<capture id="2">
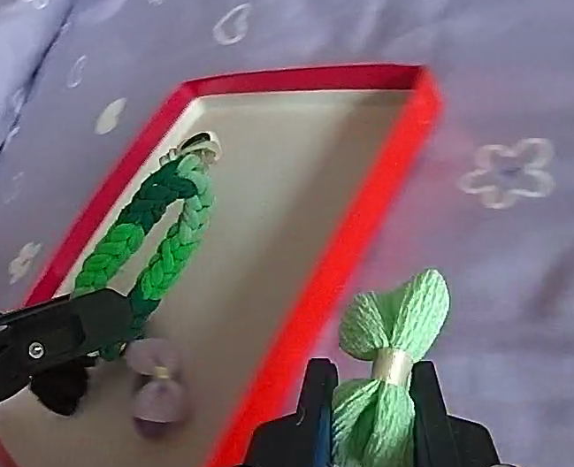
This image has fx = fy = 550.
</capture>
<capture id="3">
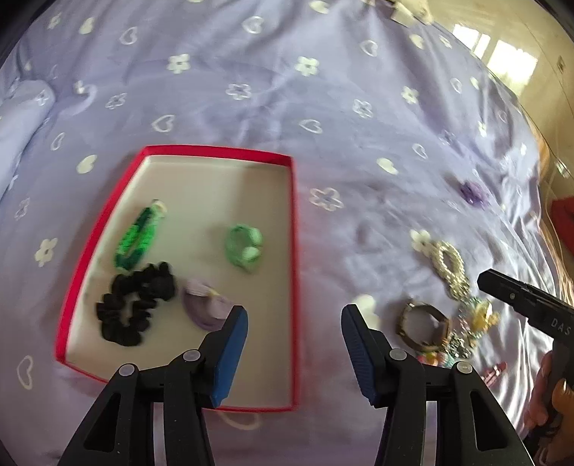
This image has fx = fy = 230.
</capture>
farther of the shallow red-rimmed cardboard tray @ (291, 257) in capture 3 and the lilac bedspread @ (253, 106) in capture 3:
lilac bedspread
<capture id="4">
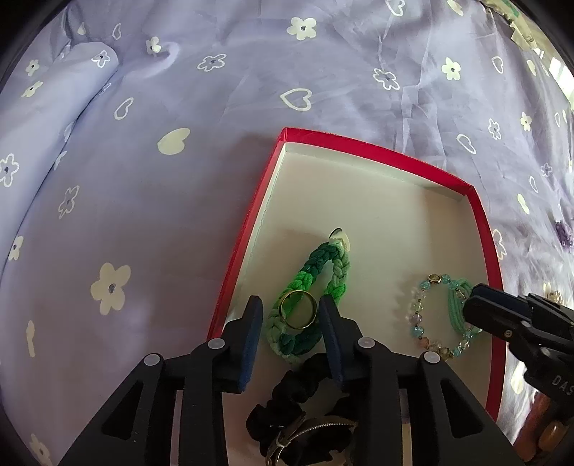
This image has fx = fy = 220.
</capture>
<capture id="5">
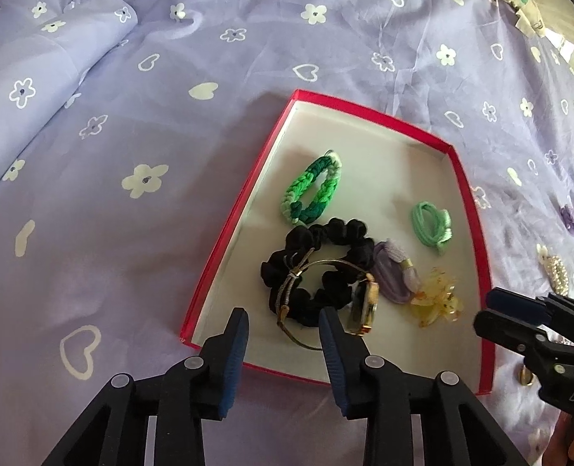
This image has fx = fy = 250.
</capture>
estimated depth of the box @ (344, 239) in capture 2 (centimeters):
23
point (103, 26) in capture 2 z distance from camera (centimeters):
57
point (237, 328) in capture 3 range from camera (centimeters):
10
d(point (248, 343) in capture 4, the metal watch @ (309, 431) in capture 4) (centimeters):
6
